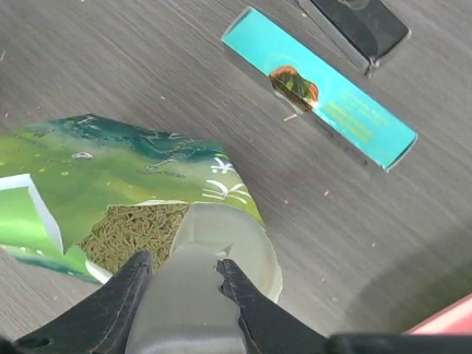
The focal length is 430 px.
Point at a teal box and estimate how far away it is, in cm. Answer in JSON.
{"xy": [366, 130], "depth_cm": 36.3}
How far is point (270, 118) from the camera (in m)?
0.424
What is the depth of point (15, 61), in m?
0.475
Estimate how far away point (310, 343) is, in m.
0.075
